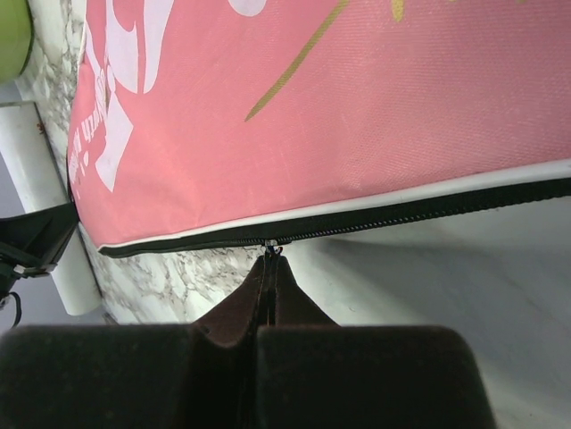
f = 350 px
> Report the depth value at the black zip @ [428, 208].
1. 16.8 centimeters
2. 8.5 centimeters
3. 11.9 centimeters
2.
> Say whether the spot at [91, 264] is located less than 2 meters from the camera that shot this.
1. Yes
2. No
1.
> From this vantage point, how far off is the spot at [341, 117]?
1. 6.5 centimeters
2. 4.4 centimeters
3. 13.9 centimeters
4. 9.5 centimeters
4.
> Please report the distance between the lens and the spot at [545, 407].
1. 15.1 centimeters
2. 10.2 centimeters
2.
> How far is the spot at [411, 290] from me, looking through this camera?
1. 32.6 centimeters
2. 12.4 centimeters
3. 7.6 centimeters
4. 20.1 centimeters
2.
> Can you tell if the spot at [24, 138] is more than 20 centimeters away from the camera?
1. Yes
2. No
1.
